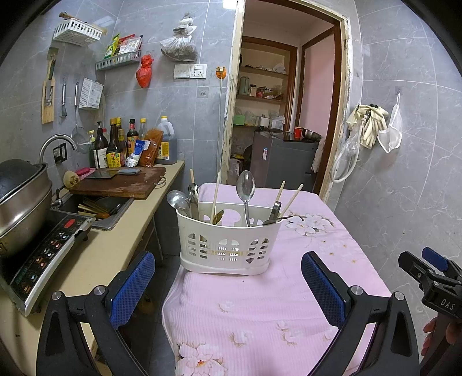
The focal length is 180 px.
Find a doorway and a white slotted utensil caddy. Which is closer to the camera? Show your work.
Doorway: at (265, 68), depth ≈ 170.5 cm
White slotted utensil caddy: at (210, 248), depth ≈ 29.7 cm
Compare the depths: 29.7 < 170.5
Answer: white slotted utensil caddy
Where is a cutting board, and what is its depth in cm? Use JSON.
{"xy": [138, 186], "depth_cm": 55.9}
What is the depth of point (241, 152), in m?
2.090
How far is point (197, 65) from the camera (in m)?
0.703
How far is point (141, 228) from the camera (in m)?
0.411
